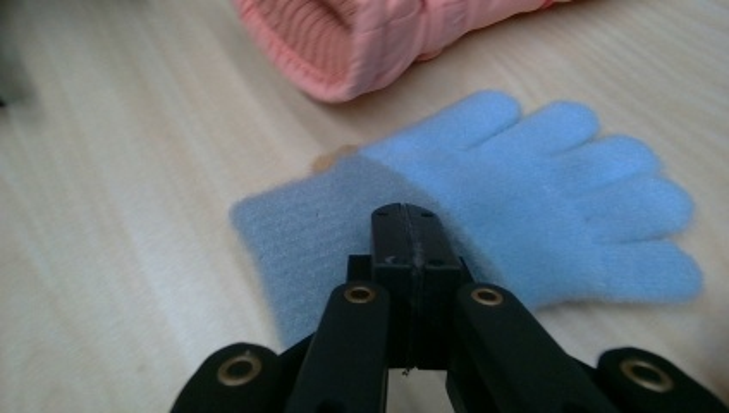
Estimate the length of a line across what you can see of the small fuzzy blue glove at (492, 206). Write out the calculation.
Real span ~ 14.6 cm
Opposite edges: (241, 235), (677, 186)
Apparent span = sqrt((677 - 241)**2 + (235 - 186)**2) = 439 px
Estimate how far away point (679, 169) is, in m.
0.128
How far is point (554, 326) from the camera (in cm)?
10.1
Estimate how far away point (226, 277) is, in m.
0.120
